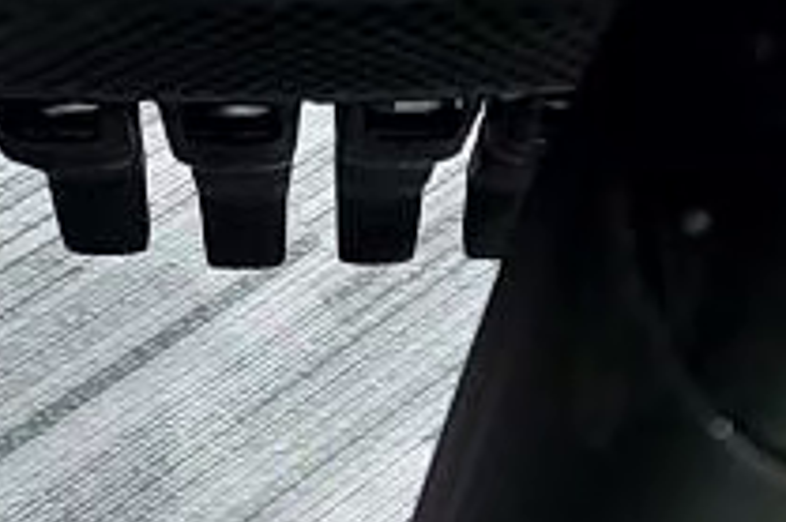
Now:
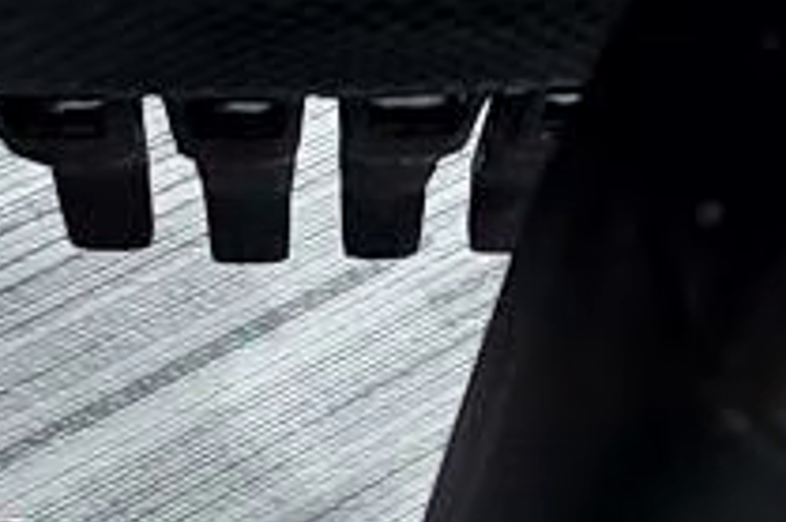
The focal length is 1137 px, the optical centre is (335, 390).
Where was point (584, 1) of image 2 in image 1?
on the gripper
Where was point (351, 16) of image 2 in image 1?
on the gripper
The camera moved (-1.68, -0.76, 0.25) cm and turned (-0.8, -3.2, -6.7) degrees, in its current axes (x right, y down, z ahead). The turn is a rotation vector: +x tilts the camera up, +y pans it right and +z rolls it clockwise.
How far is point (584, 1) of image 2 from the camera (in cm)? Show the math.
In image 1: it moves with the camera, so can't triangulate
Depth by eye ≈ 6.5 cm
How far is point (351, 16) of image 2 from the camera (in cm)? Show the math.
In image 1: it moves with the camera, so can't triangulate
Depth by eye ≈ 7.4 cm
